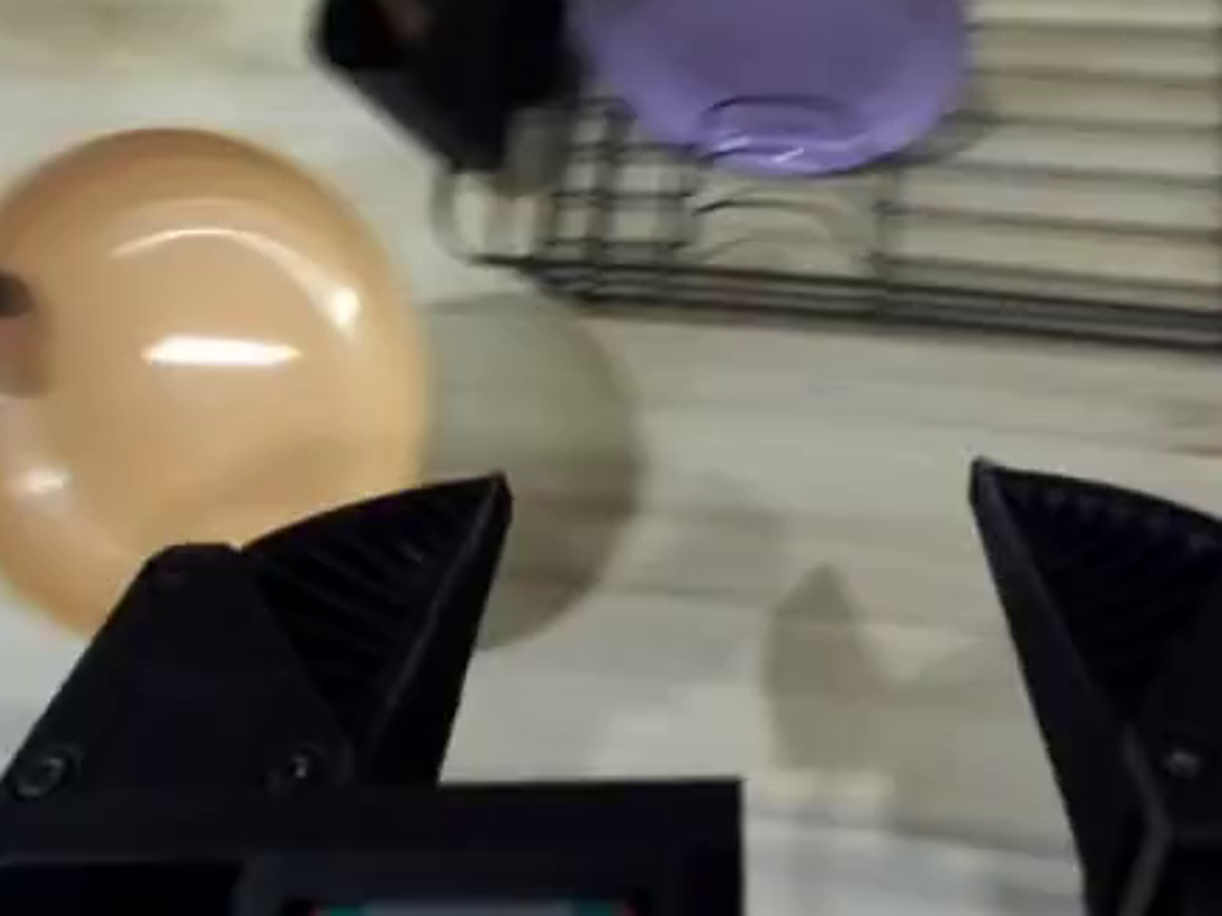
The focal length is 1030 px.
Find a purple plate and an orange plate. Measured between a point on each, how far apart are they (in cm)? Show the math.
Purple plate: at (773, 32), depth: about 47.5 cm
Orange plate: at (186, 408), depth: about 36.3 cm
Offset in the image plane: about 27.4 cm
Depth offset = 47.5 - 36.3 = 11.2 cm
Total distance = sqrt(offset in the image plane^2 + depth offset^2) = sqrt(27.4^2 + 11.2^2) = 29.6 cm
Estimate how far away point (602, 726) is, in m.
0.477
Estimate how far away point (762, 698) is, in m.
0.469
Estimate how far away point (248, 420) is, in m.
0.361
